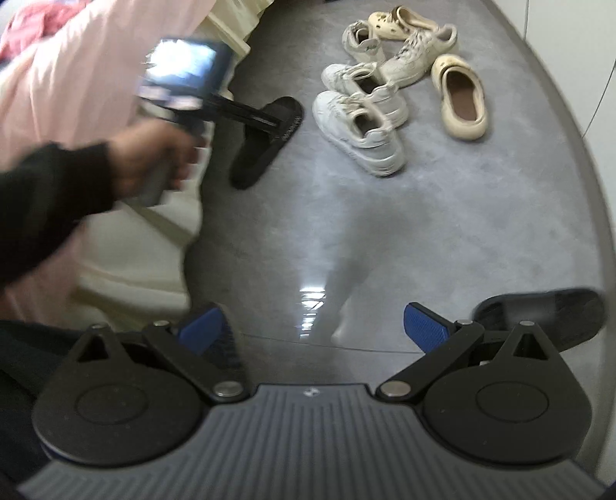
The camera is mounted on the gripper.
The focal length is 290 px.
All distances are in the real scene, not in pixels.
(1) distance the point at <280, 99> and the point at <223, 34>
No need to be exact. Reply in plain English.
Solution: Around 0.26 m, point to point.
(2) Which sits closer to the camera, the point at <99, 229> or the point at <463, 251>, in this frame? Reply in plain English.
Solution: The nearer one is the point at <99, 229>.
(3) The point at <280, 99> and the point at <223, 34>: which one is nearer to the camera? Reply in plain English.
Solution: Closer: the point at <223, 34>
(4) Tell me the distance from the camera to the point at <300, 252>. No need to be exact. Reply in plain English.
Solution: That's 0.60 m.
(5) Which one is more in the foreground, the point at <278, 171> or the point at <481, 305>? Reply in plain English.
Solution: The nearer one is the point at <481, 305>.
